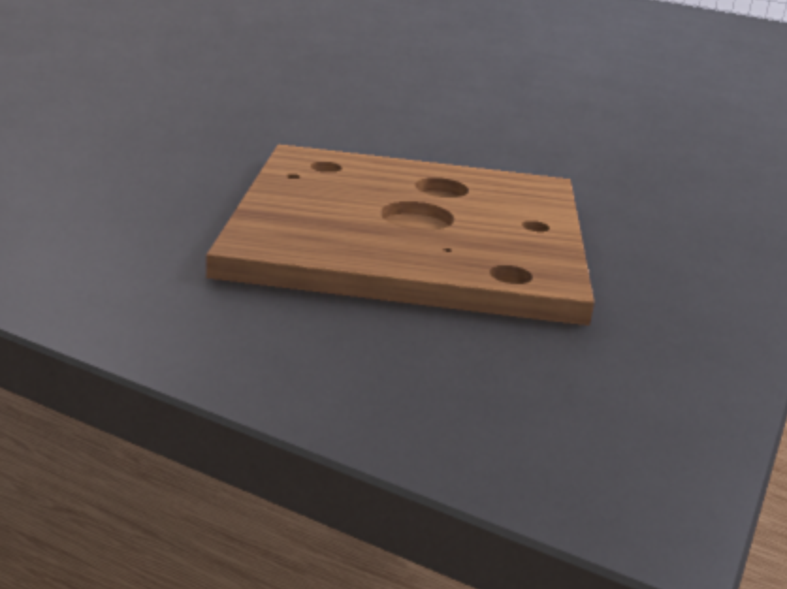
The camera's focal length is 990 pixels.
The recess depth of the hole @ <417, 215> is 0.7cm.
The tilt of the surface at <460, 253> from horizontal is 0°.
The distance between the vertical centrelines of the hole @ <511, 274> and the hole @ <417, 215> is 7.8cm.
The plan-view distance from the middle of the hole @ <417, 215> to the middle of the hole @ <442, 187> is 4.8cm.
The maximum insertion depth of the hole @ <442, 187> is 0.8cm.
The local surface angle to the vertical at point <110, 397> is 0°.
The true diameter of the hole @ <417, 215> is 4.0cm.
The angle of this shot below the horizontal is 27°.
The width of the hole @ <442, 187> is 3.2cm.
